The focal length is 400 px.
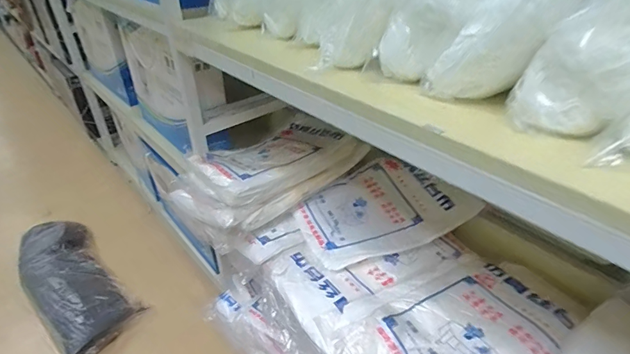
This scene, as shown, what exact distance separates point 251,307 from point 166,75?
596mm

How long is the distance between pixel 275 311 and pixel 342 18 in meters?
0.44

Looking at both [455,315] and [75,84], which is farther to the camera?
[75,84]

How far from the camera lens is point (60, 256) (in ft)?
4.29

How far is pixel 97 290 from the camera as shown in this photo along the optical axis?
1180 millimetres

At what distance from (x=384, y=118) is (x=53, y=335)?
46.55 inches

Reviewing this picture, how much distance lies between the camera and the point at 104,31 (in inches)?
50.07

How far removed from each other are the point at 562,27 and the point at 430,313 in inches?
16.21

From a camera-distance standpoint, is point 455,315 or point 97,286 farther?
point 97,286

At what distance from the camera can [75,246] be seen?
4.490 ft

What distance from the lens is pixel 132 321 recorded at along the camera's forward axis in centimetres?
117.4

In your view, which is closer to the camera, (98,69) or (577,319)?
(577,319)

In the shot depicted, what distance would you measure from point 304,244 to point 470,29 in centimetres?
45.7

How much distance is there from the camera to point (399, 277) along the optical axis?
647mm

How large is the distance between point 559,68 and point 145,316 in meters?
1.24

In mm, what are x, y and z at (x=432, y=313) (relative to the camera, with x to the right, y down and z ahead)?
(172, 201, 575)

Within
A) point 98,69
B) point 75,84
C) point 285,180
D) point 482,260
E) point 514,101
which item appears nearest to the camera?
point 514,101

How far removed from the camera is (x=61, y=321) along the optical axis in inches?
44.18

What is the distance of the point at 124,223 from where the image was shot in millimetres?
1598

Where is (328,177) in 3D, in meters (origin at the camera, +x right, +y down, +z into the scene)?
(0.028, 0.003, 0.803)

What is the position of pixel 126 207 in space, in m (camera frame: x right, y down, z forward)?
(-0.800, 0.130, 1.676)

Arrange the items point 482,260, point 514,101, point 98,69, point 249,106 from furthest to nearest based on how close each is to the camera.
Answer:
point 98,69, point 249,106, point 482,260, point 514,101

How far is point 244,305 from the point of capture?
99.0cm
